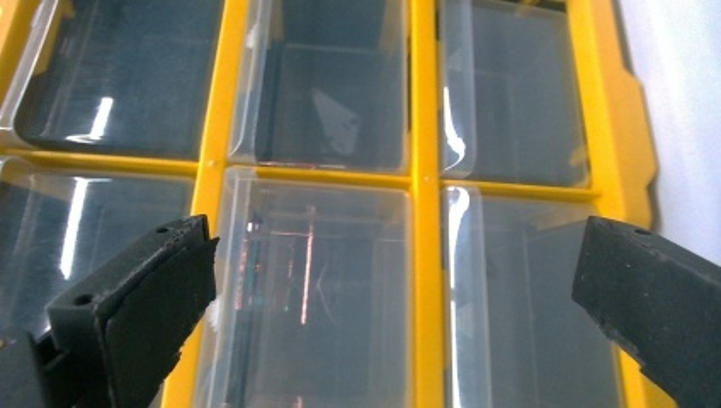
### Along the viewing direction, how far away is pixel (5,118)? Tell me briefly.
About 6.0 in from the camera.

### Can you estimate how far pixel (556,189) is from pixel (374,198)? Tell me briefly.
About 3.5 in apart.

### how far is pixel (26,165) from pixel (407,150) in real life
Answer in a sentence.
I'd say 6.5 in.

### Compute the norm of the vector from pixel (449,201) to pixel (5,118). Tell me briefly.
Around 7.5 in.

